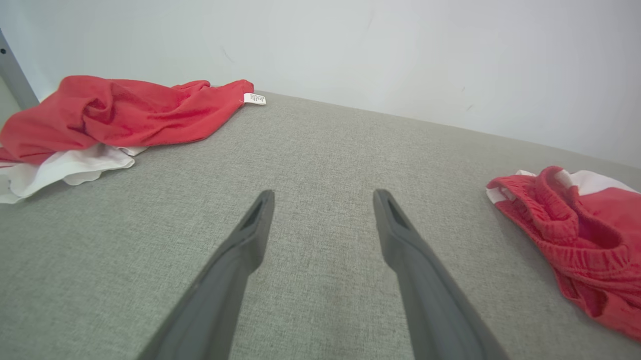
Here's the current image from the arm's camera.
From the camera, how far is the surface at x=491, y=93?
0.528m
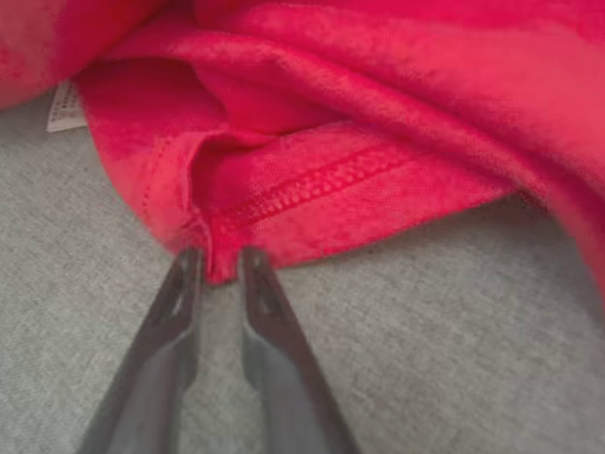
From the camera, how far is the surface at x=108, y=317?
0.103m
